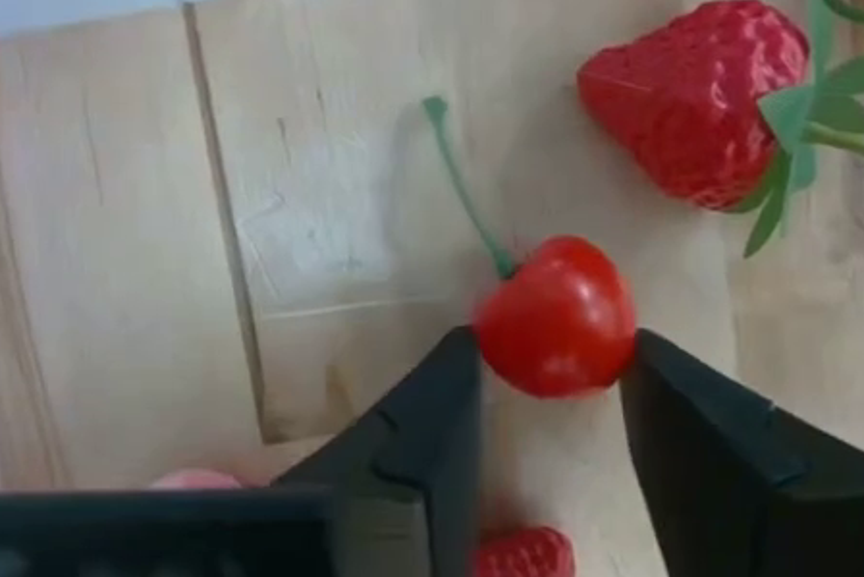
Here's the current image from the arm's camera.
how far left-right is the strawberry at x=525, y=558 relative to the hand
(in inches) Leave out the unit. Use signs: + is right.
-0.3
